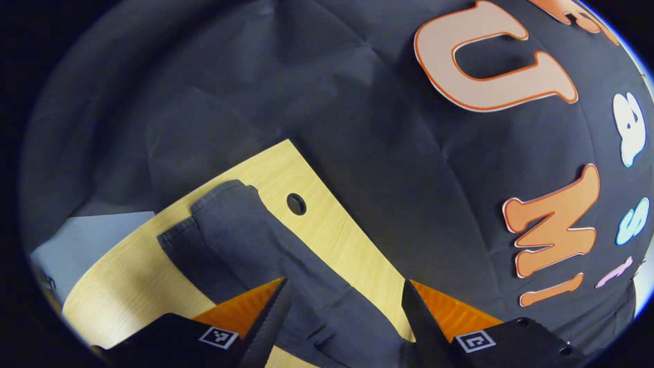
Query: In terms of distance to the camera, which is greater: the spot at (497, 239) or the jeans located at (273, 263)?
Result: spot at (497, 239)
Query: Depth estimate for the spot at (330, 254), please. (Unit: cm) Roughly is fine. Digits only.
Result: 50
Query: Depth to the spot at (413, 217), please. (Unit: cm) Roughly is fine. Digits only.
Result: 57
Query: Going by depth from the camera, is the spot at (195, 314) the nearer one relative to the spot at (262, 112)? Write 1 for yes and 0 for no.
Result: 1
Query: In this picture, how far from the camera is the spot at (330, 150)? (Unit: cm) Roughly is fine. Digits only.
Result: 60
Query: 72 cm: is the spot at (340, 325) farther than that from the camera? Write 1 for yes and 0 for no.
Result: 0
